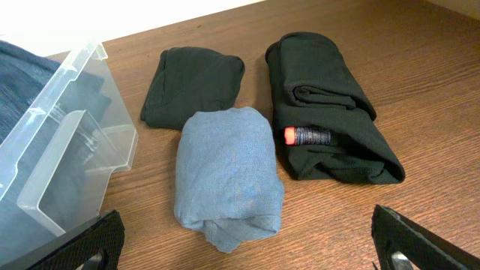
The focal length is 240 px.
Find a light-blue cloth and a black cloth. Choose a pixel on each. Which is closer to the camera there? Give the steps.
Light-blue cloth: at (229, 198), depth ≈ 18.3 cm
Black cloth: at (319, 97), depth ≈ 25.9 cm
Depths: 18.3 < 25.9
Closer to the camera: light-blue cloth
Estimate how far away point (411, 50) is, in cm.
38.8
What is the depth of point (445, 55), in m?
0.369
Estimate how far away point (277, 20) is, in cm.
51.3
